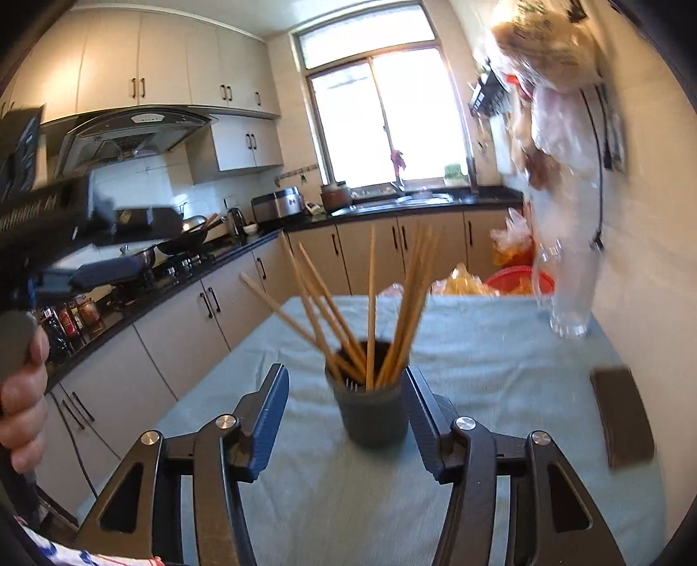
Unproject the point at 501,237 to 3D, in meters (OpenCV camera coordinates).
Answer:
(0.728, -0.292, 1.058)

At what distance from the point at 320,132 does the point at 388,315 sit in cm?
196.9

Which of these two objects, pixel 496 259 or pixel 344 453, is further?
pixel 496 259

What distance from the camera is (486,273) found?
134.1cm

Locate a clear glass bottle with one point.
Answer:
[566, 300]

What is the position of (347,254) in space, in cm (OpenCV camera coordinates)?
(2.5, -28.3, 161.1)

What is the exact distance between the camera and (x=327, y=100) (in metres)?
1.748

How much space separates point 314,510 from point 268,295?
1412 mm

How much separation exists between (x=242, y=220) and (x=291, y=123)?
0.925 m

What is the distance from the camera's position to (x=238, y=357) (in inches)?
18.95

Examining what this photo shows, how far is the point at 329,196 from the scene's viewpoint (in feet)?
5.978

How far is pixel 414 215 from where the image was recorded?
1355mm

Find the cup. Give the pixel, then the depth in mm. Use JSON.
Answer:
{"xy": [373, 411], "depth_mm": 231}

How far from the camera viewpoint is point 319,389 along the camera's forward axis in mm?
371

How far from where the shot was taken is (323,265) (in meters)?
1.710

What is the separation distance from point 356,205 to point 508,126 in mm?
1237

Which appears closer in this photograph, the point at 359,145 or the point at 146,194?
the point at 146,194

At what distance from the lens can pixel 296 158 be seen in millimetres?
1968

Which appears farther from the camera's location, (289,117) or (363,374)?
(289,117)

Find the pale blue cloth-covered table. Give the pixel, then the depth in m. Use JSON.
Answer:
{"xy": [479, 392], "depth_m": 0.299}
